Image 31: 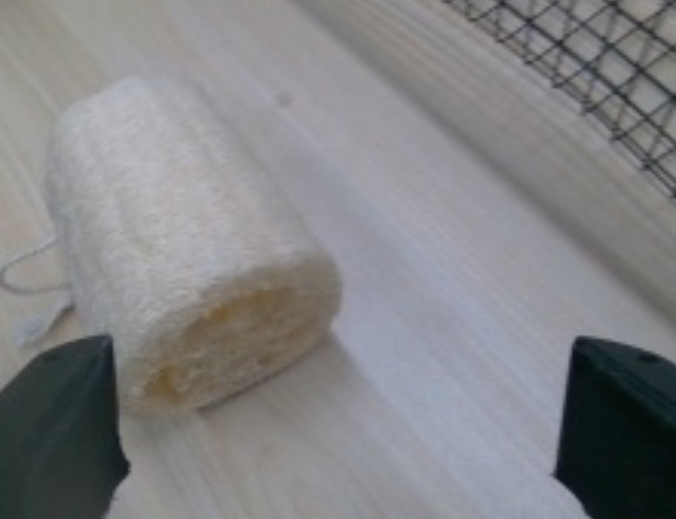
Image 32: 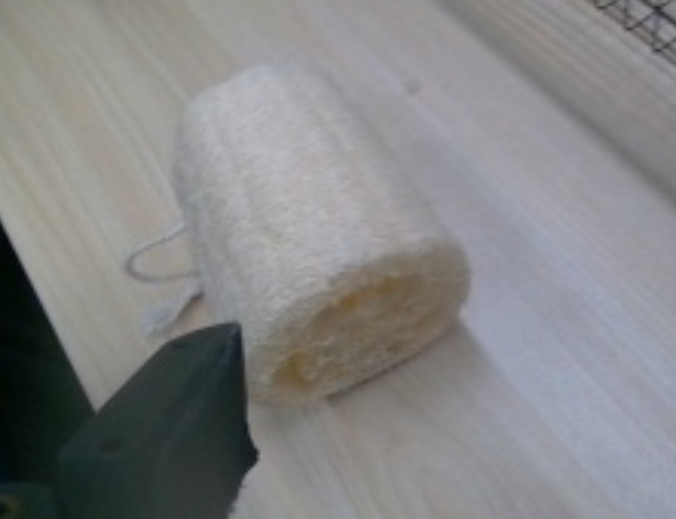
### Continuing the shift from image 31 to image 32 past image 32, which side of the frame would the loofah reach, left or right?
Right

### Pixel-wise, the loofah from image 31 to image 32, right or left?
Right

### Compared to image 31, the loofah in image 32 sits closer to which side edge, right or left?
Right

